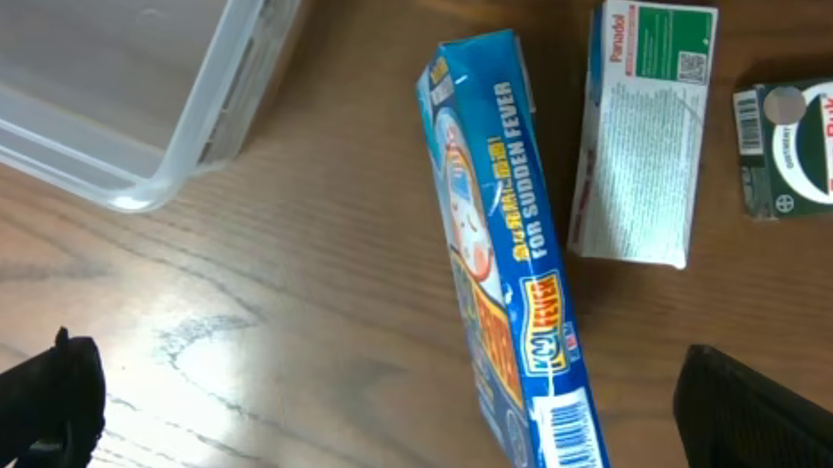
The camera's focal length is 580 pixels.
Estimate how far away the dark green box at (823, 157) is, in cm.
26.2
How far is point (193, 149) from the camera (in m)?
0.203
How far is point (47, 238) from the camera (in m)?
0.305
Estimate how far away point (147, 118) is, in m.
0.300
